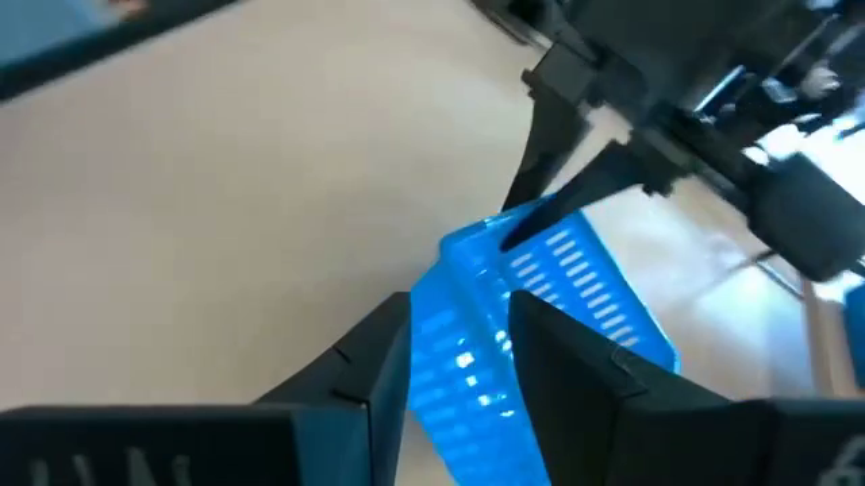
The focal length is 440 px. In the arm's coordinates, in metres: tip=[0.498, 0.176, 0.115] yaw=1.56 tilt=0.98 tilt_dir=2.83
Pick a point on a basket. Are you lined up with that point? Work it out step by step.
Basket: pixel (568, 292)
Spot straight below the gripper: (351, 408)
Gap right in the image: about 0.072 m
Gap up in the image: about 0.042 m
Image right, in the arm's axes = (cos(yaw), sin(yaw)) = (cos(1.56), sin(1.56)) = (0.011, 1.000)
Image up, in the arm's axes = (-sin(yaw), cos(yaw)) = (-1.000, 0.011)
Move = gap right * image right + gap up * image up = 0.072 * (0.011, 1.000) + 0.042 * (-1.000, 0.011) = (-0.041, 0.072) m
Goal = tip + move = (0.498, 0.176) + (-0.041, 0.072) = (0.457, 0.248) m
Length of the move = sqrt((-0.041)^2 + 0.072^2) = 0.083 m
Lined up (within 0.02 m)? 0.083 >= 0.02, so no
